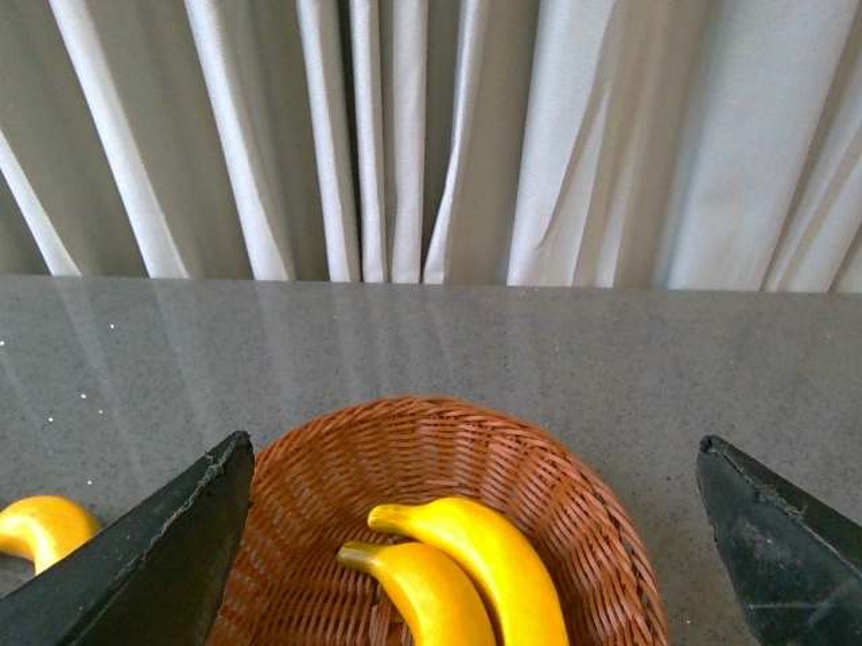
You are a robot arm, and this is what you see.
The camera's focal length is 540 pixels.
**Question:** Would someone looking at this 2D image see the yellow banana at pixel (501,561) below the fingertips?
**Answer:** Yes.

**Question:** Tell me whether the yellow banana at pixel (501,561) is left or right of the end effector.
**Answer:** Right, that's it.

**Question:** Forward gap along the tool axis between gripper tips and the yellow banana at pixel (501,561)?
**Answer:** 10 cm or so.

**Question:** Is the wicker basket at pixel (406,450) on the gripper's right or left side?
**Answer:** left

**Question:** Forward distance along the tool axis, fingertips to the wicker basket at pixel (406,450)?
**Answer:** Around 20 cm to go.

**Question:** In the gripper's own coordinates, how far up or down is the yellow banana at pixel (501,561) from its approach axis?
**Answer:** It's 17 cm down.

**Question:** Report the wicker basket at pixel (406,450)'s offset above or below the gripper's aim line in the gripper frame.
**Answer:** Move the gripper 18 cm down.

